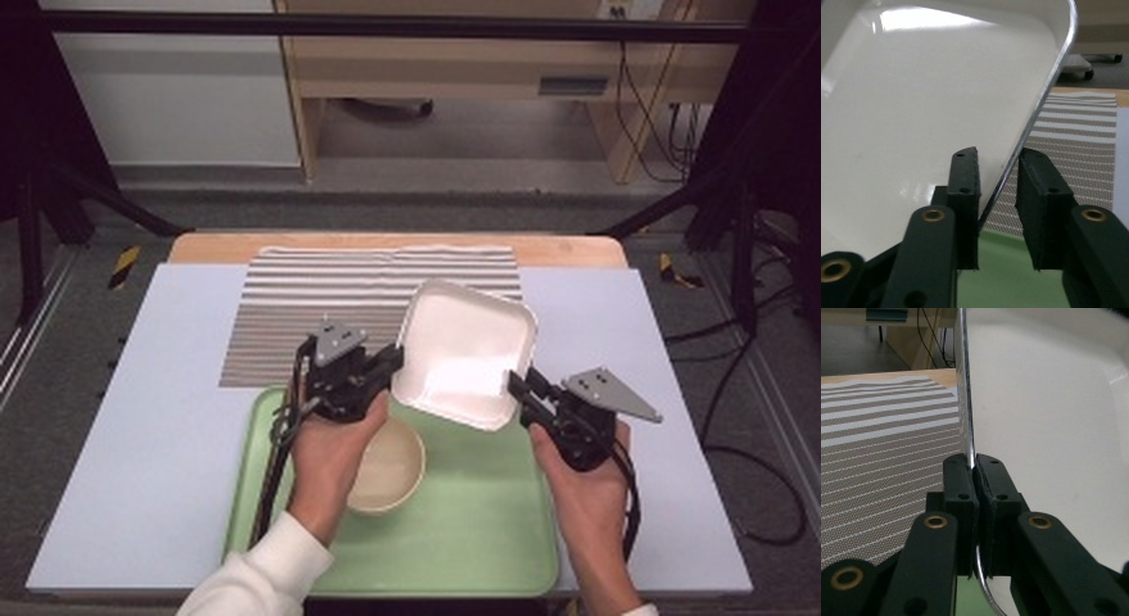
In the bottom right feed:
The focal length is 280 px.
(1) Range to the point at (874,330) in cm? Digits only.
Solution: 198.0
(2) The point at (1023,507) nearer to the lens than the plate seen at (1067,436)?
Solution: yep
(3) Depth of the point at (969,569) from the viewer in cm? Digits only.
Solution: 7.8
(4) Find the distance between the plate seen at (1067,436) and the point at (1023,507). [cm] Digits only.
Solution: 12.0
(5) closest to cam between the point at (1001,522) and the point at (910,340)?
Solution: point at (1001,522)
